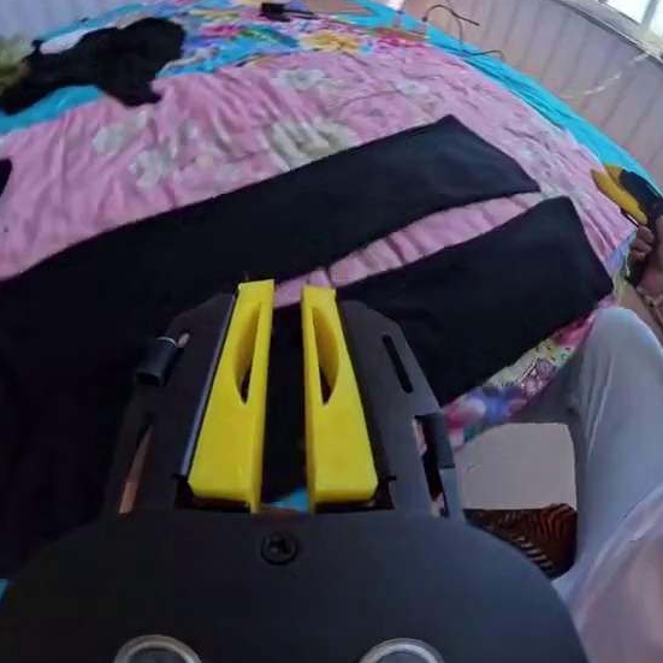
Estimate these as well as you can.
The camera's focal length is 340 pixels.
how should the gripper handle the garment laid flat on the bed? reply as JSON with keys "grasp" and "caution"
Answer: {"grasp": "pinch the fabric at the hem end of one leg", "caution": "lift gently so the bedspread underneath isn't grabbed too"}
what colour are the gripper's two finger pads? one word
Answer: Yellow
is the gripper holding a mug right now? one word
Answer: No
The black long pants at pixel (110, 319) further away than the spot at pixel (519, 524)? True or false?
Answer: False.
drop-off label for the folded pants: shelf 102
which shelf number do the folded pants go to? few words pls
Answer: Shelf 102
